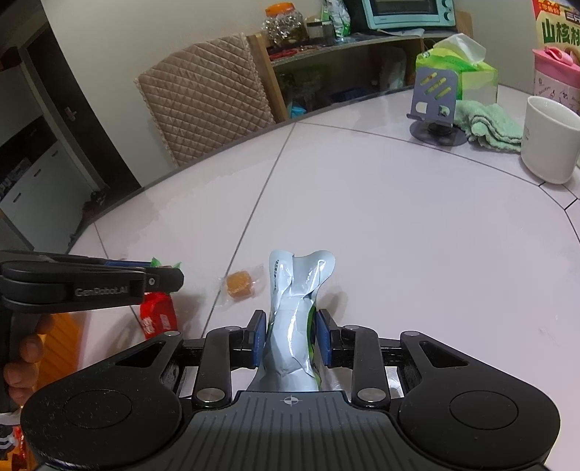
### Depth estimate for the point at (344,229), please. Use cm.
Roughly 26.0 centimeters

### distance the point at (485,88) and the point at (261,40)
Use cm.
Roughly 63.3 centimeters

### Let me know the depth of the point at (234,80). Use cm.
Roughly 87.4 centimeters

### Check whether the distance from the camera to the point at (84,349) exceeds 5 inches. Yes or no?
Yes

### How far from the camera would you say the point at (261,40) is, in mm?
Roughly 669 millimeters

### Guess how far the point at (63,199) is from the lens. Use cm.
Roughly 196.8 centimeters

